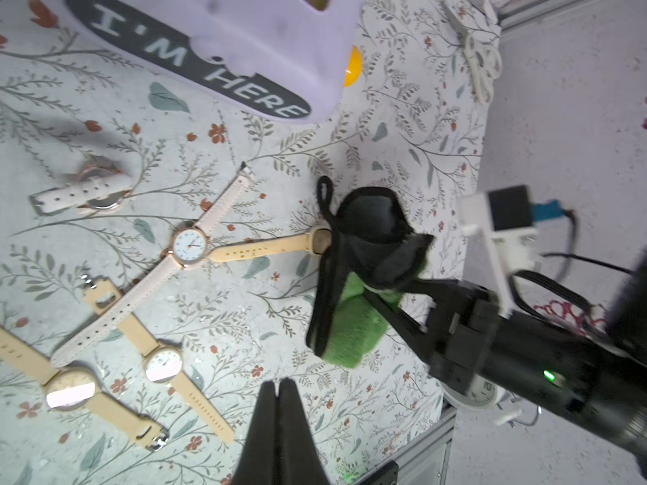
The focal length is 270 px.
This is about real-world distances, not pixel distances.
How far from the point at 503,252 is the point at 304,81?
19.3cm

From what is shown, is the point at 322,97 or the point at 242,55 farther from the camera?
the point at 322,97

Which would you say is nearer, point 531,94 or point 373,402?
point 373,402

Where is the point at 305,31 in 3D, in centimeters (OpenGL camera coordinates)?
(-1.2, 11.7, -15.9)

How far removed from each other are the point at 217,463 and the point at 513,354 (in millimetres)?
302

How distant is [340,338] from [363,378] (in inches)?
8.11

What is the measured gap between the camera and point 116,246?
0.637 feet

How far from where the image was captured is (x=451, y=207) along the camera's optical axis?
0.506m

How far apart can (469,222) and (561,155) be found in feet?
1.413

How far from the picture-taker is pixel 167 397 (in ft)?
0.787

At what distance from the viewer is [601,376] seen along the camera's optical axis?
0.663ft

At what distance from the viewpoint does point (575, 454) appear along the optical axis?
548 millimetres

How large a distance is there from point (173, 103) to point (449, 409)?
0.760m

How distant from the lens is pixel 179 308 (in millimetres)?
234

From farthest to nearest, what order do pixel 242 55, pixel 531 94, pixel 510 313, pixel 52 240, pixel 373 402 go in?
pixel 531 94 → pixel 373 402 → pixel 510 313 → pixel 52 240 → pixel 242 55

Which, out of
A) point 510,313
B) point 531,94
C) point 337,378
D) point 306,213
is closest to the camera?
point 510,313

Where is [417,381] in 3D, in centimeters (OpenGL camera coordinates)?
(16.8, -24.2, -53.6)

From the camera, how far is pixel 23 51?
0.469 ft

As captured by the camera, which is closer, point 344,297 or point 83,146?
point 83,146

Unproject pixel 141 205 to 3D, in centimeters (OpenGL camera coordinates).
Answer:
(-14.8, 2.8, -20.1)

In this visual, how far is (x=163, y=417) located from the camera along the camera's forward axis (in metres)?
0.241

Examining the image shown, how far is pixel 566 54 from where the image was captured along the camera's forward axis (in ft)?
1.705

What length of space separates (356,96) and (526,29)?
0.431 metres
